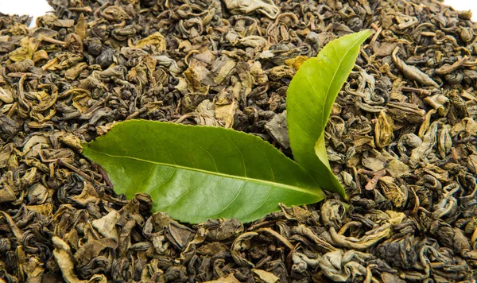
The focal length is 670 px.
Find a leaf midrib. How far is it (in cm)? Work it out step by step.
Pixel: (214, 173)
Edges: (87, 149), (322, 195)
Apparent size = √((322 − 87)² + (195 − 149)²) = 239 px
Physical size ≈ 5.0 cm
Depth = focal length × physical size / apparent size = 670 × 5.0 / 239 = 14.0 cm
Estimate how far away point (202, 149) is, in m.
0.14
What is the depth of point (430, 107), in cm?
15.6
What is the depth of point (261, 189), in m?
0.14
